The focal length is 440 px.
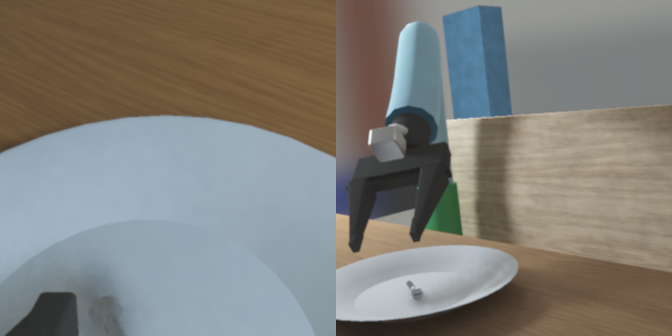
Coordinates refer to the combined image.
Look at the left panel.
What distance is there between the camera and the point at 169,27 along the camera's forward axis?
0.31m

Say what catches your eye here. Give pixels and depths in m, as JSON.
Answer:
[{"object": "plate", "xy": [190, 273], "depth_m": 0.163}]

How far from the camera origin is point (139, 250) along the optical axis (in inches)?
6.79

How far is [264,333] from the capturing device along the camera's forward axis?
0.472 ft

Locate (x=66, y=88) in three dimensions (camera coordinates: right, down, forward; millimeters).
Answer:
(-61, -48, 266)

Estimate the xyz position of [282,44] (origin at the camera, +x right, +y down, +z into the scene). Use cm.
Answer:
(7.2, -7.8, 27.5)

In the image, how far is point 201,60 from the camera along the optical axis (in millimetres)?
272

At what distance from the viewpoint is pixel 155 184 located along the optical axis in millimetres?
189

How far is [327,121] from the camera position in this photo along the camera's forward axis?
0.22 metres

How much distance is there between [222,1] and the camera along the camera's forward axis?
0.33m

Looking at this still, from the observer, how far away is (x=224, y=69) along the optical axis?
0.26m
